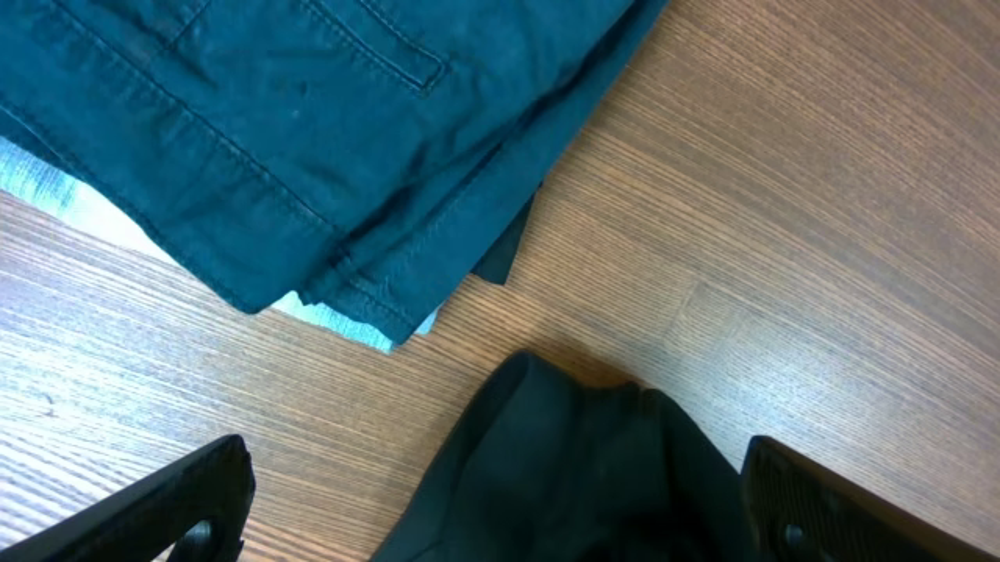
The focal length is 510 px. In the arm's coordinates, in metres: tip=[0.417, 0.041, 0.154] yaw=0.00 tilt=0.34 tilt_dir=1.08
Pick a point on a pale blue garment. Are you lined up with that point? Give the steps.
Pale blue garment: pixel (36, 181)
Going straight down, the gripper lands at: (445, 296)
Offset right in the image ≈ -0.163 m
Offset up in the image ≈ 0.054 m
Image right, in the arm's axes = (cos(yaw), sin(yaw)) = (cos(0.00), sin(0.00)) = (1.000, 0.000)
Image up, in the arm's axes = (-sin(yaw), cos(yaw)) = (0.000, 1.000)
Move = offset right × image right + offset up × image up = -0.163 × (1.000, 0.000) + 0.054 × (0.000, 1.000) = (-0.163, 0.054) m
Target = tip + move = (0.417, 0.041) + (-0.163, 0.054) = (0.254, 0.095) m
Distance to move = √((-0.163)² + 0.054²) = 0.172 m
Lined up (within 0.02 m)? 0.172 ≥ 0.02, so no
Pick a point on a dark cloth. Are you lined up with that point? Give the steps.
Dark cloth: pixel (321, 139)
Going straight down, the gripper lands at: (445, 296)
Offset right in the image ≈ -0.043 m
Offset up in the image ≈ 0.067 m
Image right, in the arm's axes = (cos(yaw), sin(yaw)) = (cos(0.00), sin(0.00)) = (1.000, 0.000)
Image up, in the arm's axes = (-sin(yaw), cos(yaw)) = (0.000, 1.000)
Move = offset right × image right + offset up × image up = -0.043 × (1.000, 0.000) + 0.067 × (0.000, 1.000) = (-0.043, 0.067) m
Target = tip + move = (0.417, 0.041) + (-0.043, 0.067) = (0.374, 0.108) m
Distance to move = √((-0.043)² + 0.067²) = 0.080 m
Lined up (within 0.02 m)? 0.080 ≥ 0.02, so no
